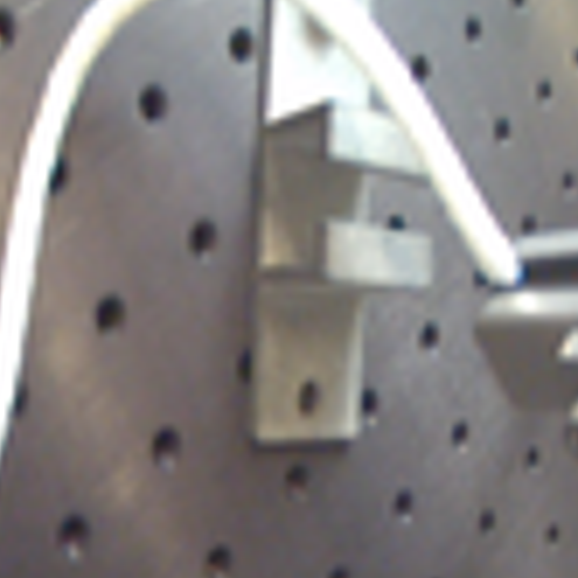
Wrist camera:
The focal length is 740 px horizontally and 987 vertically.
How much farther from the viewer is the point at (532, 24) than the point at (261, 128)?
Estimated 2.2 inches.
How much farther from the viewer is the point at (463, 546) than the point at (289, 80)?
Estimated 1.4 inches.
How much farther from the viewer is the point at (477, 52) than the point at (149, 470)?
Estimated 2.1 inches.
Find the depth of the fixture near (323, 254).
Estimated at 5.7 inches.
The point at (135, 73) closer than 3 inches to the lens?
no
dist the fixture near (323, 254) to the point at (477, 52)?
roughly 3.6 inches
